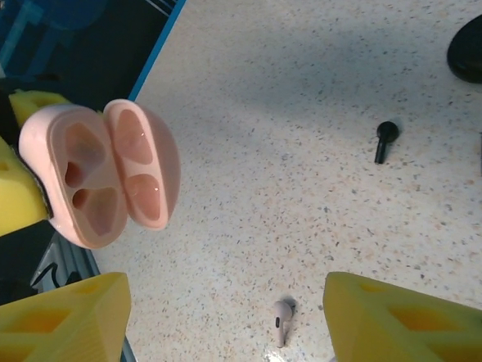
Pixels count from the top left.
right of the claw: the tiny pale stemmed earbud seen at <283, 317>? Yes.
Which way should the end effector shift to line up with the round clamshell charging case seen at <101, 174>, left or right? Left.
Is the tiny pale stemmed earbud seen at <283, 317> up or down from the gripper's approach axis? Down.
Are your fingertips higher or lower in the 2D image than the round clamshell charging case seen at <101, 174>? Lower.
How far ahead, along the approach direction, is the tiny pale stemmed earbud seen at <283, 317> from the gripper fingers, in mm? 99mm.
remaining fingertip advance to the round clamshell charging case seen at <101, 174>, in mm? 28mm.
